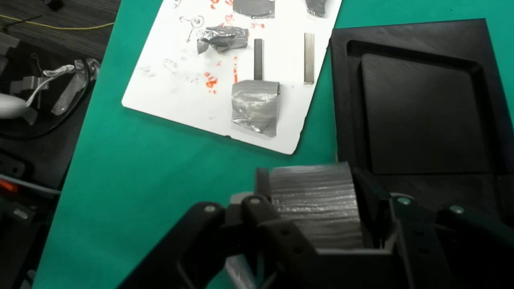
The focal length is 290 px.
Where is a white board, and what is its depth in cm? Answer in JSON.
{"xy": [179, 88], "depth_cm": 32.9}
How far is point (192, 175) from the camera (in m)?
0.314
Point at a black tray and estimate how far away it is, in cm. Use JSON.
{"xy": [425, 133], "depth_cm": 26.8}
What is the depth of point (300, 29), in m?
0.324
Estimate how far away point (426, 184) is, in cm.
25.5
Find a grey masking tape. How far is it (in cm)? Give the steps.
Location: (255, 93)
Endpoints: (252, 130), (256, 80)
Span in the image = sqrt((256 - 252)^2 + (130 - 80)^2) = 50 px
Physical span ≈ 5.2 cm
Distance from the camera = focal length * physical span / span in the image = 290 * 5.2 / 50 = 30.2 cm
